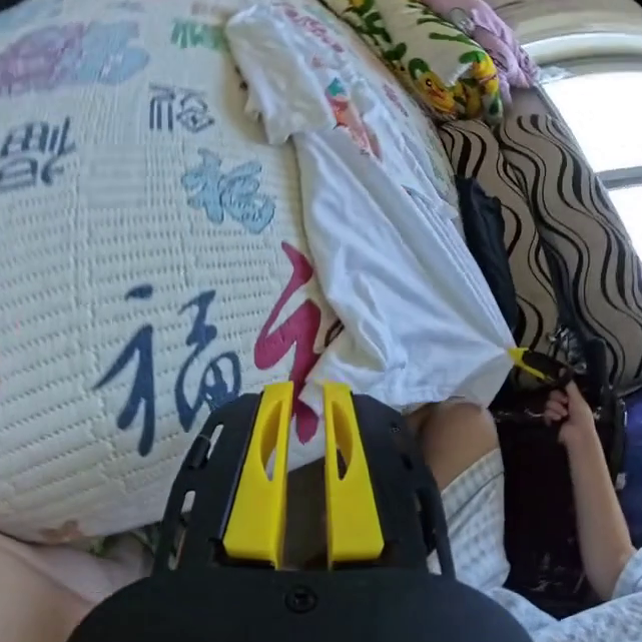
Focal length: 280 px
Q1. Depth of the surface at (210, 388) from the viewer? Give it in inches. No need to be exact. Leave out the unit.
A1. 7

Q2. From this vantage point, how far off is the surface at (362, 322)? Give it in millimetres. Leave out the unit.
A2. 268

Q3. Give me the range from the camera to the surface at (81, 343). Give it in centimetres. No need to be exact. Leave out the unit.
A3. 13

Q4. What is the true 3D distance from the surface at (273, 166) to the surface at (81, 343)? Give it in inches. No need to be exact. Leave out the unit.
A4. 10

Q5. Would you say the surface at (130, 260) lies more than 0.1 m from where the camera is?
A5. yes

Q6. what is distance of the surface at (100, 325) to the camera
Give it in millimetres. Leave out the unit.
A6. 144

